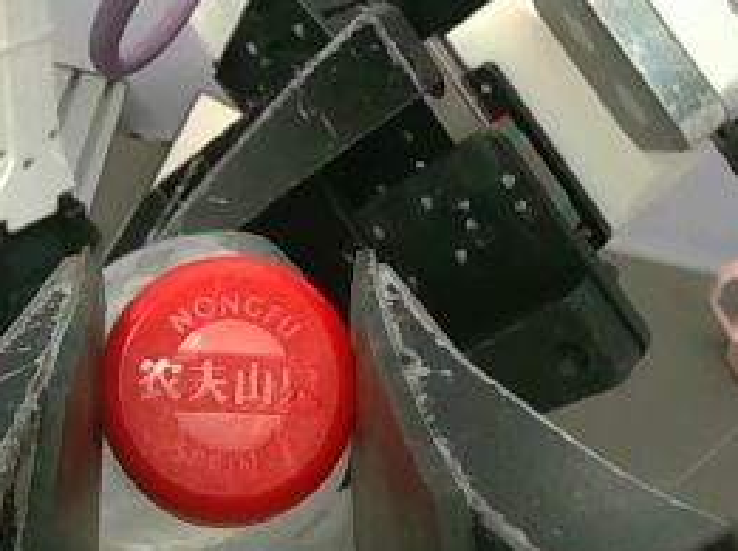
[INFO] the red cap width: 23 millimeters
